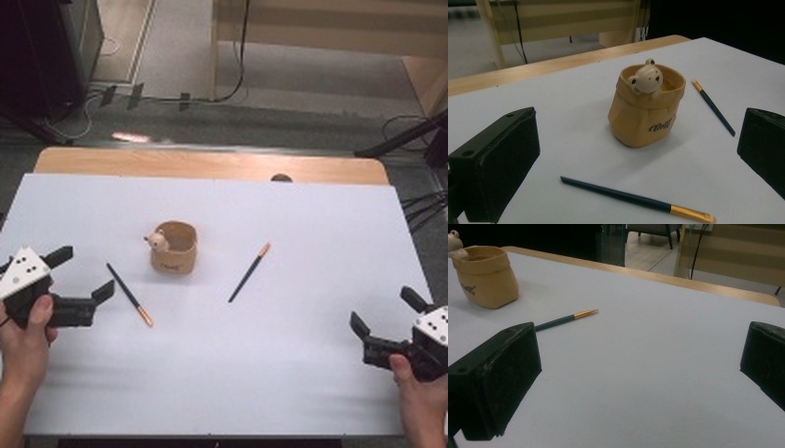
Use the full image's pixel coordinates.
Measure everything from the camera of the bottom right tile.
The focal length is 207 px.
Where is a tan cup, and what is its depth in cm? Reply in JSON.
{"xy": [485, 275], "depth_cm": 29.4}
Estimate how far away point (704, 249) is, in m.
1.42
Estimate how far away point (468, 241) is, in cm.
108.7
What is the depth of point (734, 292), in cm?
44.6
